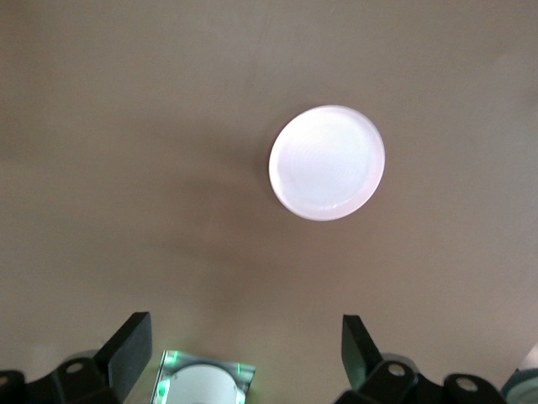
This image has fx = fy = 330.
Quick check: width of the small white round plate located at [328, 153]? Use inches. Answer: Approximately 7.3 in.
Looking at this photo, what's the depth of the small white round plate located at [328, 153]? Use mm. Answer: Approximately 527 mm.
